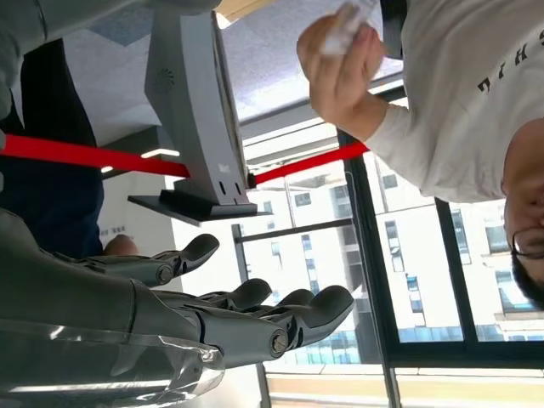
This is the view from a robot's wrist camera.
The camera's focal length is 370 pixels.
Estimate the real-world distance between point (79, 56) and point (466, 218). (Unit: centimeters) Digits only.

295.9

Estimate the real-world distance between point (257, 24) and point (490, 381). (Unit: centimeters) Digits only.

313.5

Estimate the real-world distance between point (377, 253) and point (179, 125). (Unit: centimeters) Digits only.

248.1

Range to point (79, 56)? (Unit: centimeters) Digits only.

181.5

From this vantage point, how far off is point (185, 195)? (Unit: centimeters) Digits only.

115.9

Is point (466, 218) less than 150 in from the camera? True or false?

True.

